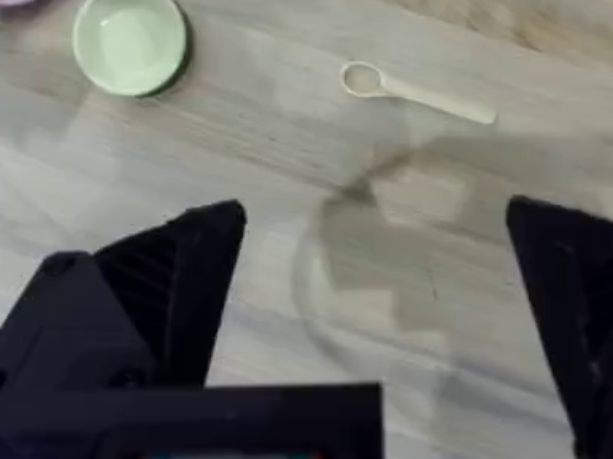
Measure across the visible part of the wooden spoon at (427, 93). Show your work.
Real span ≈ 10.7 cm
Opposite edges: (341, 74), (491, 107)
Apparent span = √((491 − 341)² + (107 − 74)²) = 154 px
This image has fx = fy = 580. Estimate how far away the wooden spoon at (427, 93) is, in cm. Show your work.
Depth = focal length × real span ÷ apparent span = 580 × 10.7 ÷ 154 = 40.3 cm
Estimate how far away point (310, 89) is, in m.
0.407
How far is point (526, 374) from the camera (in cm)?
40.5
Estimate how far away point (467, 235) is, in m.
0.405
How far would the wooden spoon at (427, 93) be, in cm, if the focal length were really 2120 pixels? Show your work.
Depth = focal length × real span ÷ apparent span = 2120 × 10.7 ÷ 154 = 147.3 cm
